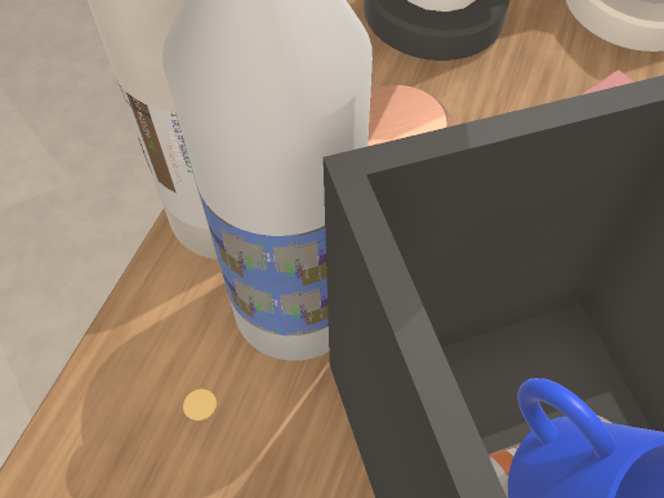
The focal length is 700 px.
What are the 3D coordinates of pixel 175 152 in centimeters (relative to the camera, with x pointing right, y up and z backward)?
(-9.0, 5.6, -41.8)

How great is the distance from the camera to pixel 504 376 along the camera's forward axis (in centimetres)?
46.4

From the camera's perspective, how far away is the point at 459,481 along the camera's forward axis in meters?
0.217

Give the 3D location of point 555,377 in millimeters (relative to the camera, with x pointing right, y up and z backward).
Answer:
(152, -88, -462)

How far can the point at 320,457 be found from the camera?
17.37 inches

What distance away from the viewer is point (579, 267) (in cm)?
43.7

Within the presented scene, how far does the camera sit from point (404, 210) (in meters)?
0.314

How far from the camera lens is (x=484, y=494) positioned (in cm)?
21.5

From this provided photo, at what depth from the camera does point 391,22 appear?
0.609 m

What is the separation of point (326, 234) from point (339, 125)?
0.059m

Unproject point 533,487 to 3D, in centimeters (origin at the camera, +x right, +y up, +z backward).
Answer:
(9.6, -11.4, -32.5)

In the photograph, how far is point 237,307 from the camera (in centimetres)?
44.2

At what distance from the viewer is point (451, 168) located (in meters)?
0.297
